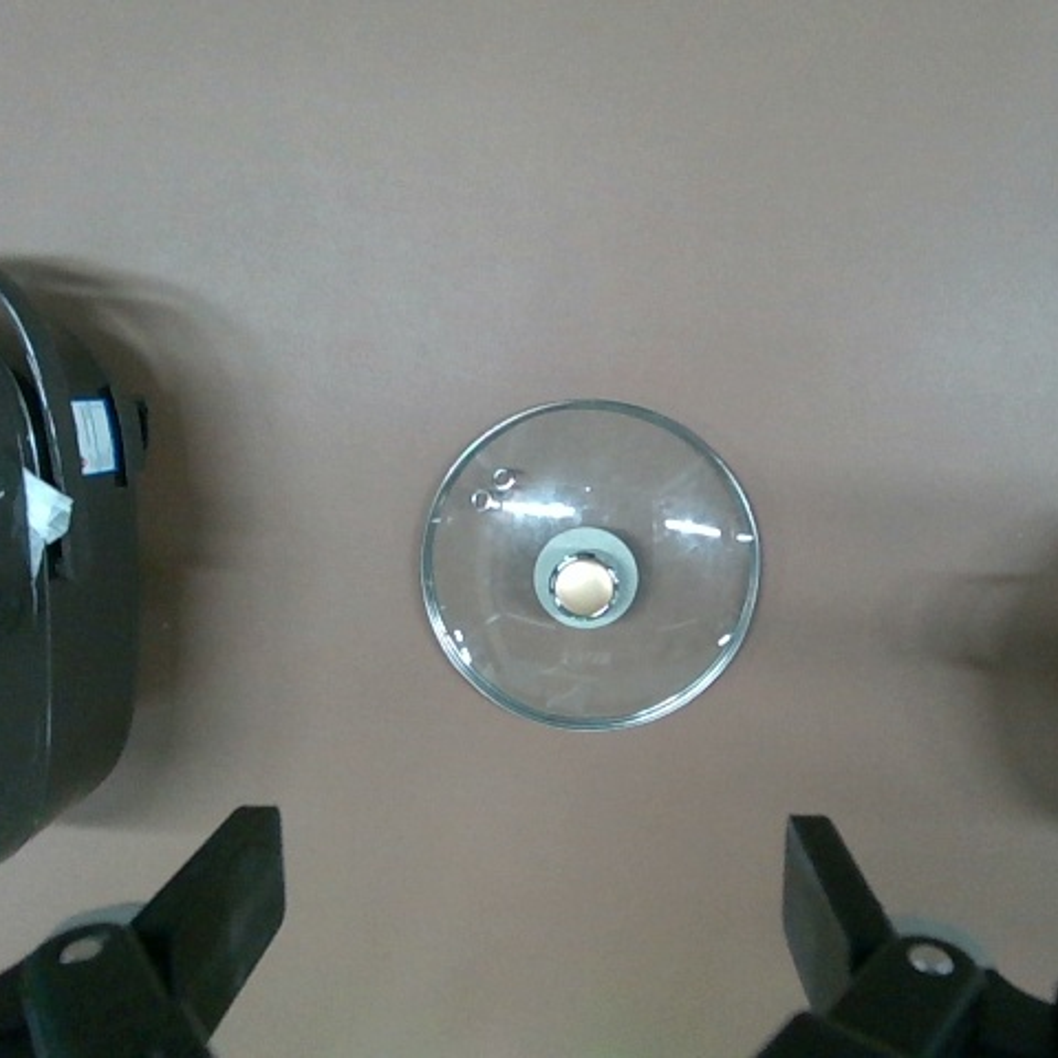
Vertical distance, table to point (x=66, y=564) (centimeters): 14.3
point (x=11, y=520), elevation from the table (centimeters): 16.6
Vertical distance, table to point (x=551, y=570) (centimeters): 4.0
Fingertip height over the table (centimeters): 45.0
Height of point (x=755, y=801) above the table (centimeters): 0.0
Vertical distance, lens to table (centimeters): 60.1
